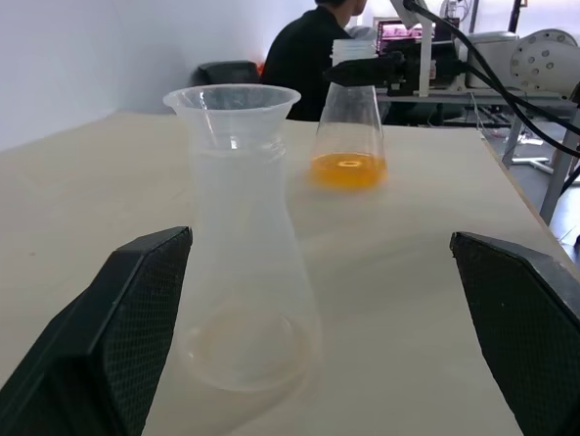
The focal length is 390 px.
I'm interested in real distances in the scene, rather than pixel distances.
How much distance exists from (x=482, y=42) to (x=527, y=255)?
382 millimetres

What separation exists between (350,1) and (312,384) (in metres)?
1.039

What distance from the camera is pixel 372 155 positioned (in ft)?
1.374

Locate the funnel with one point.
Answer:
[233,109]

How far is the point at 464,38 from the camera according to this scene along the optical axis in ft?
1.147

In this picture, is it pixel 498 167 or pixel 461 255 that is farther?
pixel 498 167

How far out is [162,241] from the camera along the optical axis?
8.3 centimetres

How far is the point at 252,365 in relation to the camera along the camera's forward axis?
0.716 ft

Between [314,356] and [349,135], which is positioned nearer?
[314,356]

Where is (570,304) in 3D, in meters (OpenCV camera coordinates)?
(0.046, 0.014, 0.061)

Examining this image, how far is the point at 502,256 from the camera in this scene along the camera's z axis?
0.078 m

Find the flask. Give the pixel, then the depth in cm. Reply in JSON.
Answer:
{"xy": [349, 128], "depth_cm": 39.9}

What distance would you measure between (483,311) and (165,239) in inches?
2.86

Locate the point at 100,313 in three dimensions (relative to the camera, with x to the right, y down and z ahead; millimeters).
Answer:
(-30, 15, 60)

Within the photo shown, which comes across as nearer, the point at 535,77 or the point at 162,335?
the point at 162,335

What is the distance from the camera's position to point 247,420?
0.619 ft

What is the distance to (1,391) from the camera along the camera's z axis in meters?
0.054

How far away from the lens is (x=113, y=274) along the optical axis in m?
0.068

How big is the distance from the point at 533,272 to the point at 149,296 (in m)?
0.071
